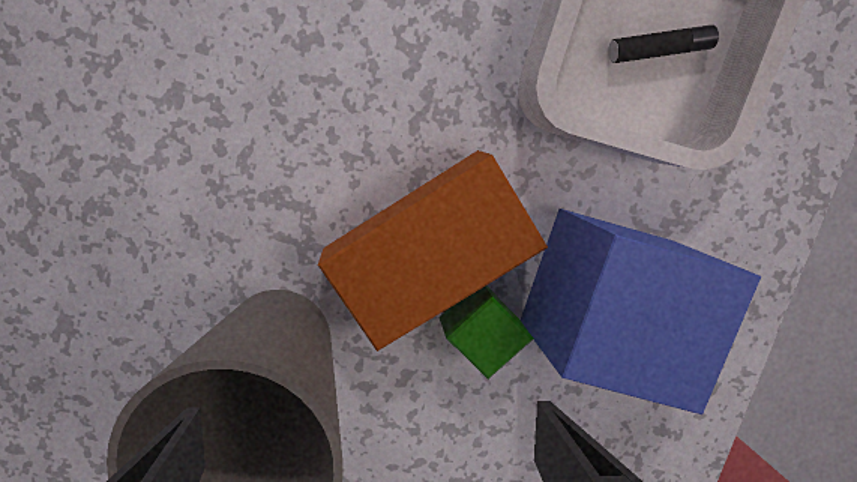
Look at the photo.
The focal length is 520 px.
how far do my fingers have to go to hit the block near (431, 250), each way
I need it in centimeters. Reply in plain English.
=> 2.7 cm right, 1.4 cm up and 10.7 cm forward, relative to the hand.
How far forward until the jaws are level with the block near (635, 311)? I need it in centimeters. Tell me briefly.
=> Looks like 8.0 cm.
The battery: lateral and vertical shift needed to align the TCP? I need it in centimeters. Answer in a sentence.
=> Go 12.9 cm right and 10.0 cm up.
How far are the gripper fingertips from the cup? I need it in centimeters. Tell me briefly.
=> Looks like 14.4 cm.
